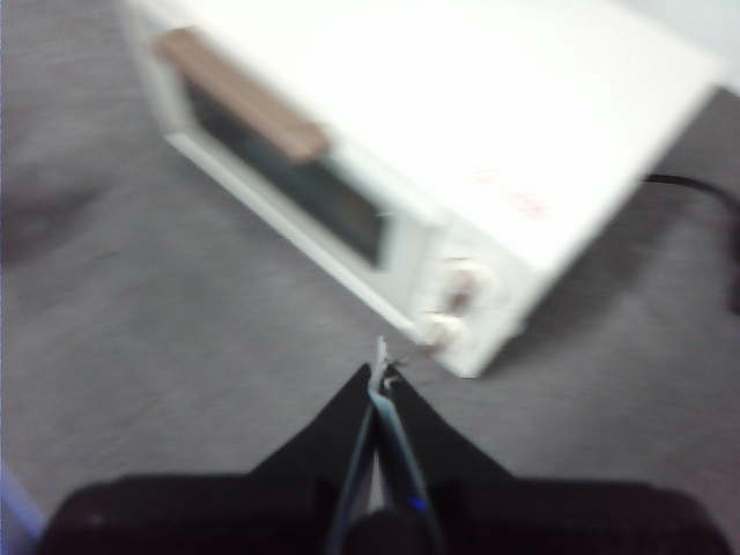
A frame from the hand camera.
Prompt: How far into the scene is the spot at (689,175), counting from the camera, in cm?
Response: about 55.2 cm

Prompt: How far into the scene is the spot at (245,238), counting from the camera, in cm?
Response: about 47.8 cm

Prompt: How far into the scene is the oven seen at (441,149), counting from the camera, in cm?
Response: about 27.5 cm

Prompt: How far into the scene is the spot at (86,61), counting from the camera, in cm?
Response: about 56.5 cm

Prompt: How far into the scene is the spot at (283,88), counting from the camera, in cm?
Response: about 29.6 cm

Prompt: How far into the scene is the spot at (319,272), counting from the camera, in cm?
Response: about 46.8 cm

